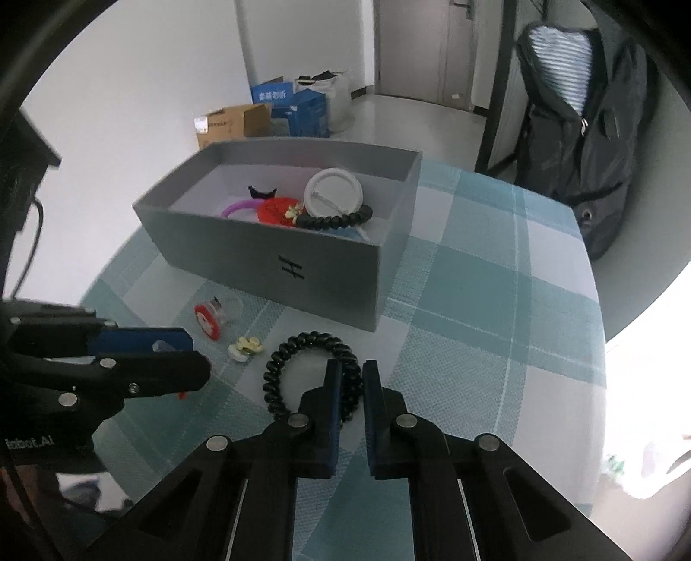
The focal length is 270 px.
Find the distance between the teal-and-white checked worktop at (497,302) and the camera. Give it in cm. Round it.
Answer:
15 centimetres
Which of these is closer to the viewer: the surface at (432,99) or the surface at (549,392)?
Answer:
the surface at (549,392)
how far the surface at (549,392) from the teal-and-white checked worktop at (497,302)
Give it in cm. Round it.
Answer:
7 centimetres
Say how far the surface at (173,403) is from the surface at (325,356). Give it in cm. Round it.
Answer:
9 centimetres
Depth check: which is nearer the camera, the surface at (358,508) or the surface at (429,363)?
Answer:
the surface at (358,508)
